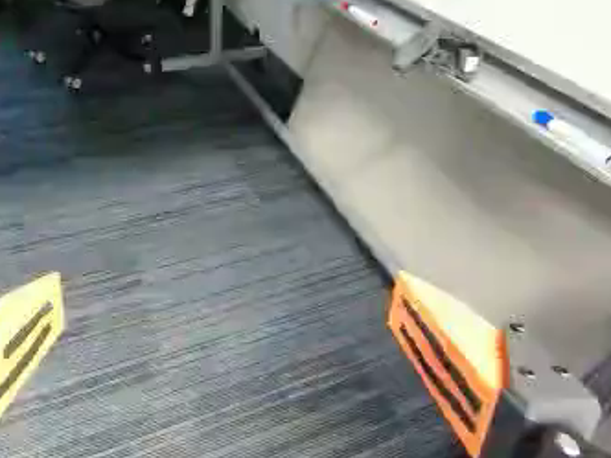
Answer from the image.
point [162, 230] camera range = 132.9 cm
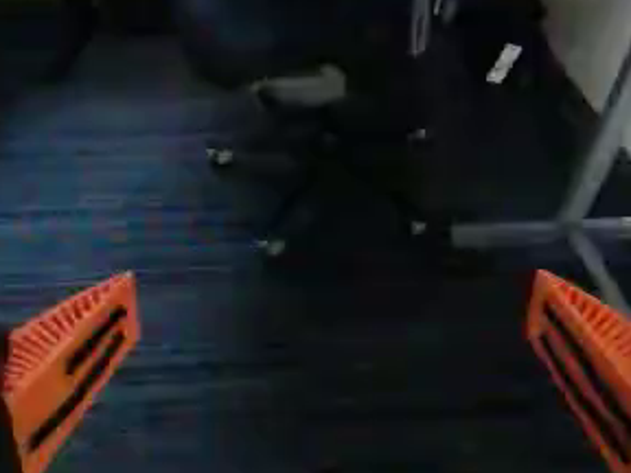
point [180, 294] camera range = 120.1 cm
